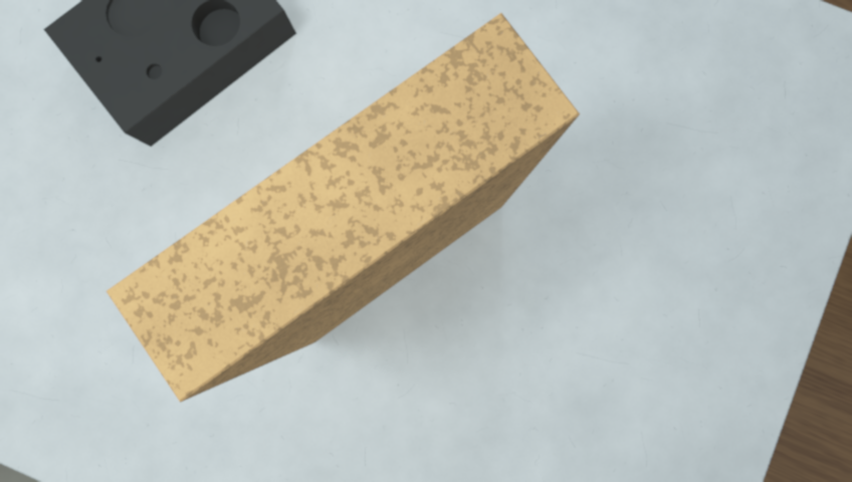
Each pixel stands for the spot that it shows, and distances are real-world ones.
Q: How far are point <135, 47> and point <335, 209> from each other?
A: 30.0 cm.
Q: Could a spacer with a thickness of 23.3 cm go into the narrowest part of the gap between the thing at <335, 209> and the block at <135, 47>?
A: No.
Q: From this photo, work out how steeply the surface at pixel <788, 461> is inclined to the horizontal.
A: 0 deg.
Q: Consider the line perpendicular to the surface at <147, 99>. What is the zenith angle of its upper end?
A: 0 deg.
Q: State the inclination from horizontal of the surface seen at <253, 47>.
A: 90 deg.
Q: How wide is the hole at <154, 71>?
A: 1.2 cm.
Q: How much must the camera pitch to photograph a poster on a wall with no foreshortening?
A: 85 deg.
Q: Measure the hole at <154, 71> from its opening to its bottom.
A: 0.4 cm.
